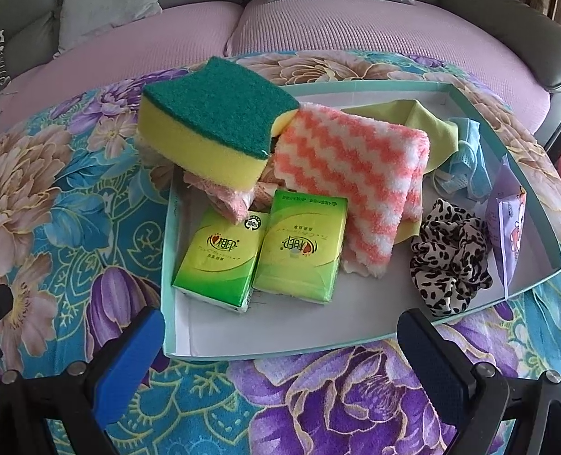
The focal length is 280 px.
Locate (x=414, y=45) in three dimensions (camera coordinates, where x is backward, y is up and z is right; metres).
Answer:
(-0.389, 0.332, 0.244)

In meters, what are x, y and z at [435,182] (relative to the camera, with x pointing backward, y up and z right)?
(-0.202, 0.036, 0.126)

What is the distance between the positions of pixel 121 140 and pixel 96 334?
21.4cm

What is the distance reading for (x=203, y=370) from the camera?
155mm

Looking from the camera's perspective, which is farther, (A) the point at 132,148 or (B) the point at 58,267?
(A) the point at 132,148

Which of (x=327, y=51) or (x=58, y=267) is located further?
(x=327, y=51)

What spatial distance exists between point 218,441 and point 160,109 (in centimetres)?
18.7

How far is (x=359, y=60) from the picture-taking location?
334 millimetres

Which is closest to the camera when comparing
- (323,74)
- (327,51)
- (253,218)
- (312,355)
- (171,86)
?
(171,86)

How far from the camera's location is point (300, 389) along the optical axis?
0.484 ft

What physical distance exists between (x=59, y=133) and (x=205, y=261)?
13.98 inches

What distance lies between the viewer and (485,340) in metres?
0.147

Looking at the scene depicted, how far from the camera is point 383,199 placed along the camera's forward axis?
150 mm

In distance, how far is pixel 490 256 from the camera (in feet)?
0.508

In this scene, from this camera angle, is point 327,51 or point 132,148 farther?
point 327,51

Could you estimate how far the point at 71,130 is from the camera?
30.2 centimetres

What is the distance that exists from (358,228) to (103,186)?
0.783 ft

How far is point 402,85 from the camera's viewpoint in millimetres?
251

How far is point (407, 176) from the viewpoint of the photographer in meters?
0.142

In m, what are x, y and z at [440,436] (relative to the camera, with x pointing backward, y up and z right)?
(-0.118, -0.132, 0.102)

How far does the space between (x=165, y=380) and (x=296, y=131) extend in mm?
191

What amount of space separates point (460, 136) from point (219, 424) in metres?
0.278

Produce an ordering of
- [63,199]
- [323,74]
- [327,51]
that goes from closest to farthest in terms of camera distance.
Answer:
1. [63,199]
2. [323,74]
3. [327,51]
